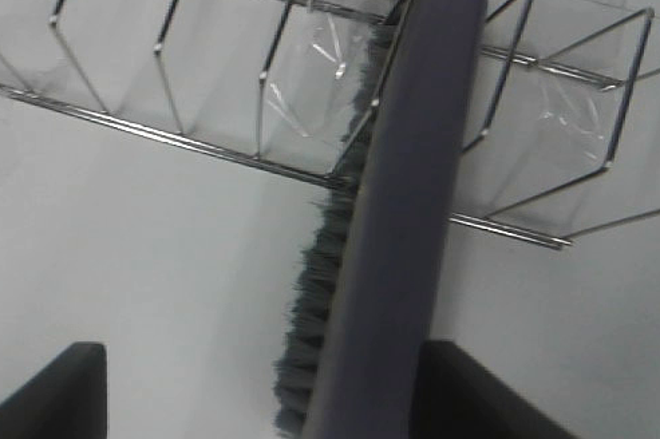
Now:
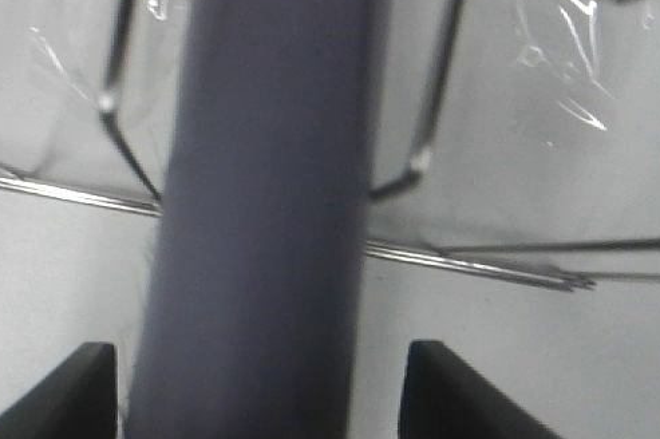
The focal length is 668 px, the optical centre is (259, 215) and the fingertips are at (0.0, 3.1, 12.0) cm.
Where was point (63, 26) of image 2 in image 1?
[287, 79]
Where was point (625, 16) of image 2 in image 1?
[604, 98]
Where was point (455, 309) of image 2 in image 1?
[492, 255]
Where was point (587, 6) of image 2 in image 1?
[582, 90]
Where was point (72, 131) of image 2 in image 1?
[283, 137]
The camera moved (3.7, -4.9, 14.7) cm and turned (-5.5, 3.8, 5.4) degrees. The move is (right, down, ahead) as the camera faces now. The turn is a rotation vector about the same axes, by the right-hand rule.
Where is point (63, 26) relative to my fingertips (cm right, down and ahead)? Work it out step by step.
Match in image 1: (287, 79)
Lens distortion: small
Corrected for the turn = (287, 79) rotated by (5.5, -3.8, -5.4) degrees = (227, 11)
Disparity in x = 227 - 63 = 164 px
Pixels from centre = 227 - 259 = -32 px
Depth = (focal length × move right - pixels from centre × move ahead) / disparity = (668 × 3.7 - (-32) × 14.7) / 164 = (2471.6 - (-470.4)) / 164 = 2942 / 164 = 17.9 cm
Right of the camera = (x - centre x) × depth / focal length = (63 - 259) × 17.9 / 668 = -5.3 cm
Down from the camera = (y - centre y) × depth / focal length = (26 - 215) × 17.9 / 668 = -5.1 cm
From the fingertips = (right, down, depth) - fingertips = (-5.3, -5.1, 17.9) - (0.0, 3.1, 12.0) = (-5.3, -8.2, 5.9) cm
Between the fingers? no
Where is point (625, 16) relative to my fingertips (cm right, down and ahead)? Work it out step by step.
Match in image 1: (604, 98)
Lens distortion: small
Corrected for the turn = (604, 98) rotated by (5.5, -3.8, -5.4) degrees = (542, 5)
Disparity in x = 542 - 625 = -83 px
Pixels from centre = 542 - 259 = 283 px
Depth = (focal length × move right - pixels from centre × move ahead) / disparity = (668 × 3.7 - 283 × 14.7) / (-83) = (2471.6 - 4160.1) / (-83) = -1688.5 / (-83) = 20.3 cm
Right of the camera ≈ 10.9 cm
Down from the camera ≈ -6.0 cm
From the fingertips = (right, down, depth) - fingertips = (10.9, -6.0, 20.3) - (0.0, 3.1, 12.0) = (10.9, -9.1, 8.3) cm
Between the fingers? no
